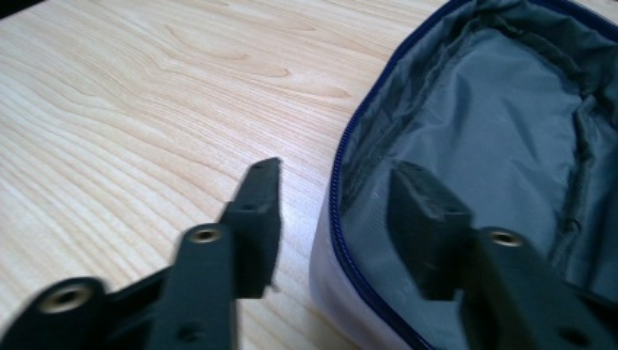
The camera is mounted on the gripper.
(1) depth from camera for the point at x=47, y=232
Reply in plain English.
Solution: That's 0.165 metres.
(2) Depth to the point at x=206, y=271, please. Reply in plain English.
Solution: Roughly 0.060 metres.
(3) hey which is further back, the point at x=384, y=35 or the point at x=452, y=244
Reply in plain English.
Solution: The point at x=384, y=35 is deeper.
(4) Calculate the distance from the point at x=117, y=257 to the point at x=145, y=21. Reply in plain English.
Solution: It's about 0.239 metres.
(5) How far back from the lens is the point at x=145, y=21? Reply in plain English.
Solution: I'd say 0.295 metres.
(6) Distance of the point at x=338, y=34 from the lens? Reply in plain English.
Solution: Somewhere near 0.268 metres.
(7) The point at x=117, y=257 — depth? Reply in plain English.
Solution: Estimated at 0.155 metres.
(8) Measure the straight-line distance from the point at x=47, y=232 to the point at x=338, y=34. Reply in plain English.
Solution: Roughly 0.244 metres.
